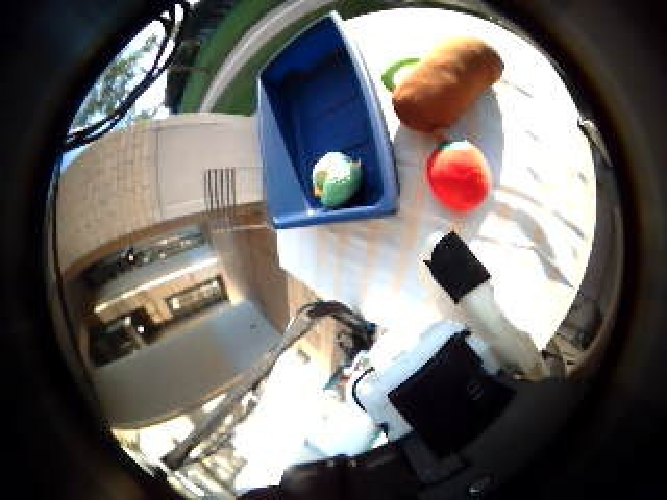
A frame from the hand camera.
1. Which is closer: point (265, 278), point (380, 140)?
point (380, 140)
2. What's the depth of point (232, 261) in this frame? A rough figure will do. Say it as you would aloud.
twelve feet
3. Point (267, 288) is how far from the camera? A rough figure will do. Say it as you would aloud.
nine feet
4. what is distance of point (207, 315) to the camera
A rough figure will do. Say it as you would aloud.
ten feet
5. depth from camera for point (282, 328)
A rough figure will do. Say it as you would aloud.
ten feet
